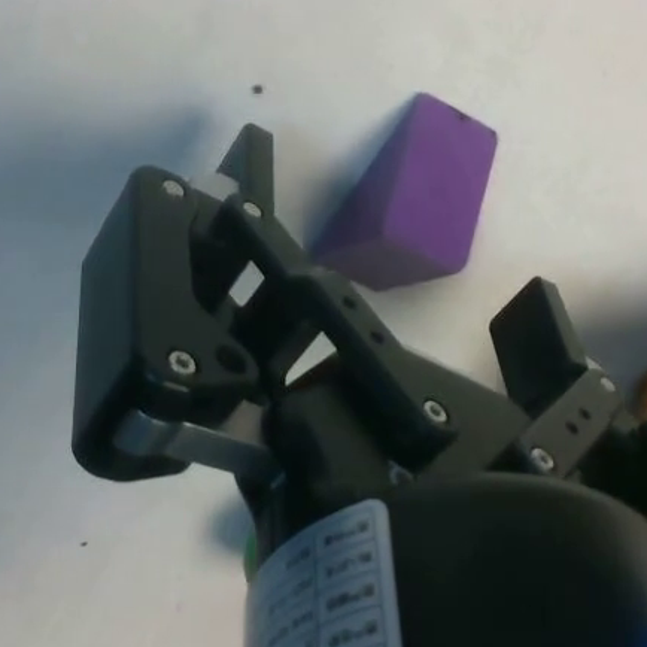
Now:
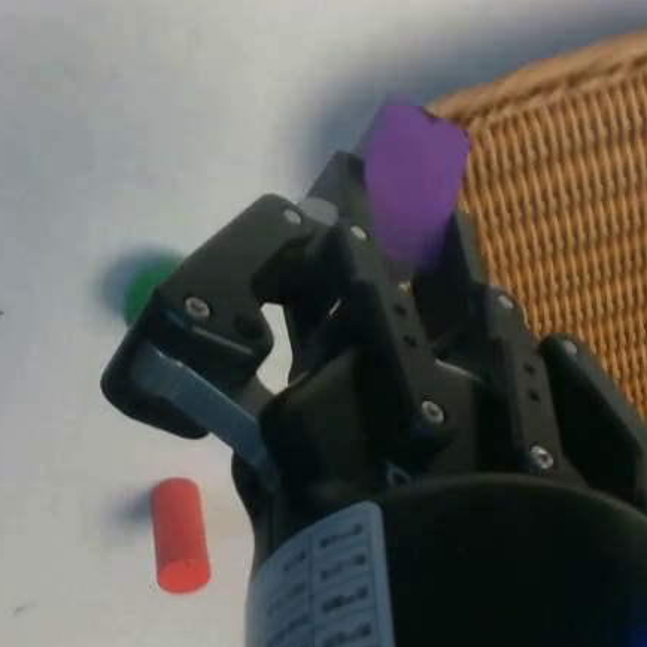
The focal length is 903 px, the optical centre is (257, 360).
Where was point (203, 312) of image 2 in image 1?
moved
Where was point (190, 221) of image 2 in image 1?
hidden
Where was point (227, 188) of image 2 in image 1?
hidden
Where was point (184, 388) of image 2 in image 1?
moved
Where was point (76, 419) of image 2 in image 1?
[159, 644]
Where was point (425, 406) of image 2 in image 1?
moved
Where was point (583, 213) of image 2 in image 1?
out of view
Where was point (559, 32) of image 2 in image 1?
out of view
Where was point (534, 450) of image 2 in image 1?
on the gripper
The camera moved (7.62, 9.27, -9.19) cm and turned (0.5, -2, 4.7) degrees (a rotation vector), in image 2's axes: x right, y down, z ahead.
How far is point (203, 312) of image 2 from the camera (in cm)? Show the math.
Same point in image 1: it moved, so can't triangulate
Depth by eye: about 15.1 cm
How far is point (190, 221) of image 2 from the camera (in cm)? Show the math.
Same point in image 1: hidden, so can't triangulate
Depth by eye: about 40.9 cm
